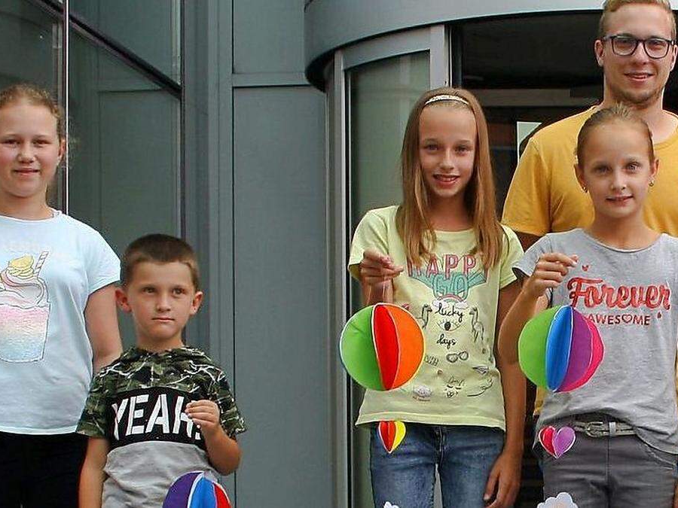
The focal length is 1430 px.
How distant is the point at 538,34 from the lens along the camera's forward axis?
6179mm

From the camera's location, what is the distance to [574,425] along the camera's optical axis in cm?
347

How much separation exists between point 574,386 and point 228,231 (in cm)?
571

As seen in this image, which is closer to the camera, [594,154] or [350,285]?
[594,154]

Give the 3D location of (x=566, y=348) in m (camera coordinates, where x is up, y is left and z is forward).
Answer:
(-0.22, -0.52, 3.30)

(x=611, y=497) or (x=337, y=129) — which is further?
(x=337, y=129)

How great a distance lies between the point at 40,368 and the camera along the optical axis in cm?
357

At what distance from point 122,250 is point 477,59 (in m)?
2.40

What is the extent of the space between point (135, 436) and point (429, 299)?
82cm

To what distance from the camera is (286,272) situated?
8901 mm

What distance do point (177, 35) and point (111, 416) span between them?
19.0 feet

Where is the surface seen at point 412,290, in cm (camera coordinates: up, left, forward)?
(-9, -19, 364)

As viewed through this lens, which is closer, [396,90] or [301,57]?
[396,90]

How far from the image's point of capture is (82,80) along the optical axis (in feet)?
23.7

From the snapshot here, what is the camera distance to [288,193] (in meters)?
8.89

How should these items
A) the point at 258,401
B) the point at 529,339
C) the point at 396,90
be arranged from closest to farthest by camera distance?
1. the point at 529,339
2. the point at 396,90
3. the point at 258,401

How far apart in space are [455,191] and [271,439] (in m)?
5.35

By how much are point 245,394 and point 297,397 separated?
33cm

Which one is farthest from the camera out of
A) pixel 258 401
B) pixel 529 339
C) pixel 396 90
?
pixel 258 401

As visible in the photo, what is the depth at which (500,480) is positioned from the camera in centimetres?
361

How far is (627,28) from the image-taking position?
3.87 m

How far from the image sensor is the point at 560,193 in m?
3.87

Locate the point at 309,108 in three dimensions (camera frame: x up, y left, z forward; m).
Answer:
(0.91, 0.19, 8.93)
